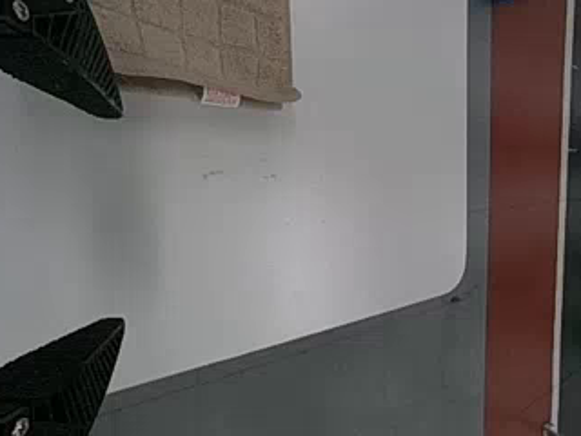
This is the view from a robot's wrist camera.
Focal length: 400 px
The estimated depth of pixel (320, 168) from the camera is 13.3 in.
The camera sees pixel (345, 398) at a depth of 59.0 in.
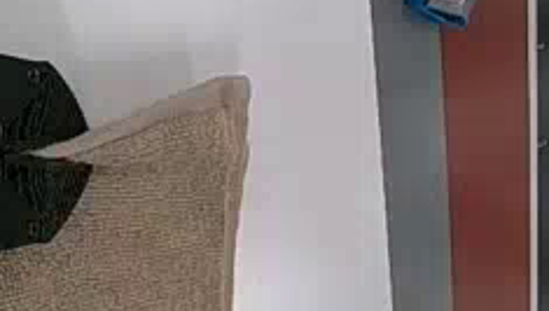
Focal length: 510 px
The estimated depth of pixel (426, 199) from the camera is 75.8 in.
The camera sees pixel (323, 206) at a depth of 11.3 in.
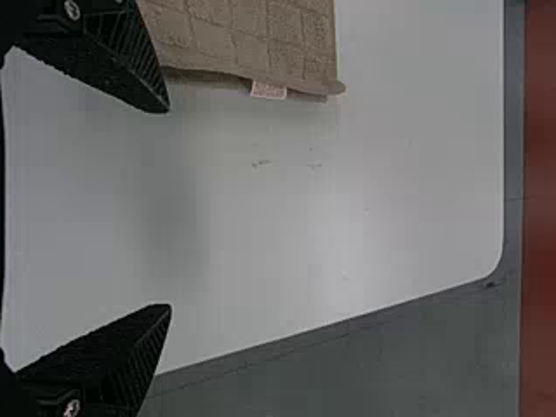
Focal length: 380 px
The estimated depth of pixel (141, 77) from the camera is 6.5 in.
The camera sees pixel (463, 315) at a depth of 66.0 in.
